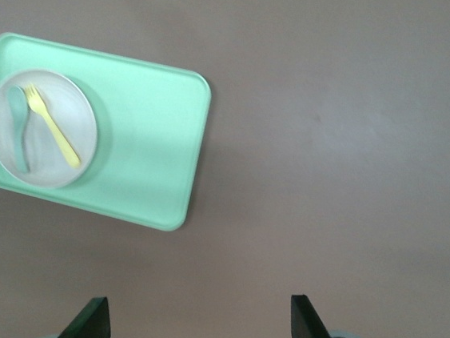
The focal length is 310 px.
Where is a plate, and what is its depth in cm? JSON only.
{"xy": [69, 106], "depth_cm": 52.3}
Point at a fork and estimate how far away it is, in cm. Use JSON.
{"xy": [37, 104], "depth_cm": 51.5}
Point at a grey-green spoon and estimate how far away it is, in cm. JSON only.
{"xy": [19, 106], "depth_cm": 51.7}
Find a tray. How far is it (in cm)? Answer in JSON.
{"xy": [150, 106], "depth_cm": 51.1}
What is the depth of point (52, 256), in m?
0.583
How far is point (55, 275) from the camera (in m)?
0.588
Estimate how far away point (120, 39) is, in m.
0.501
